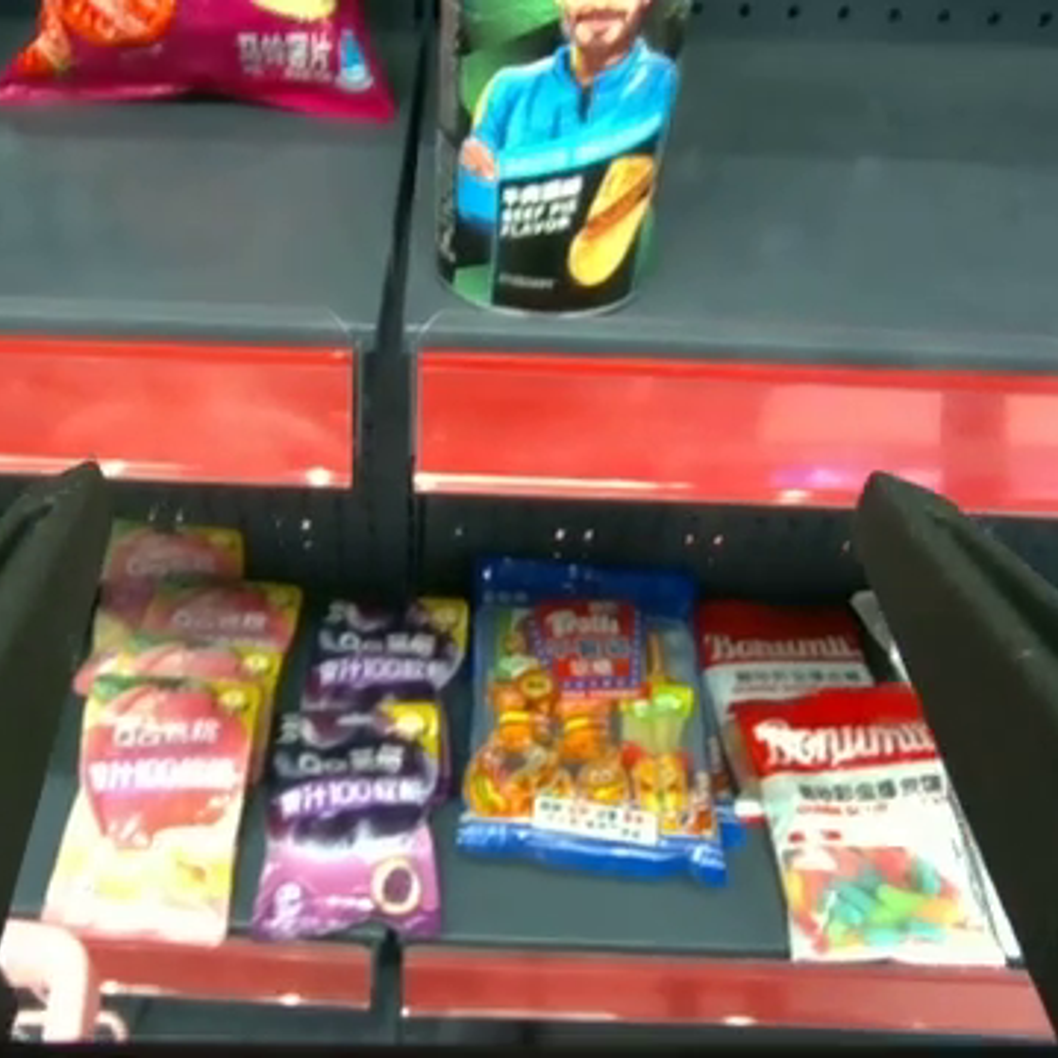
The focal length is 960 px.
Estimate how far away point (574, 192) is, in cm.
25.0
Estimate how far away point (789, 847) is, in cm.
58.2
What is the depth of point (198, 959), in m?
0.555
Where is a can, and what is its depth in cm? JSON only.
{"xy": [556, 69], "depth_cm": 23.2}
